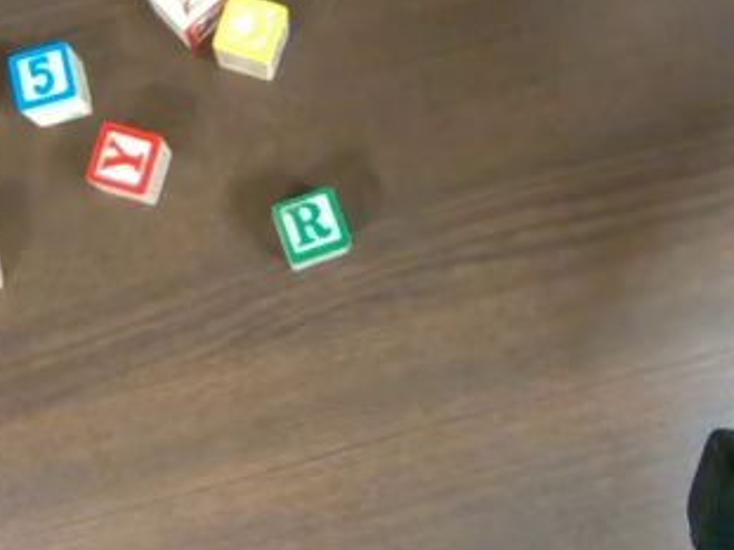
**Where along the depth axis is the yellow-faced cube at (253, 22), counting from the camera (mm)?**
Close to 374 mm.

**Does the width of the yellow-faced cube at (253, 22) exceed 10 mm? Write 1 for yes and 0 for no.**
1

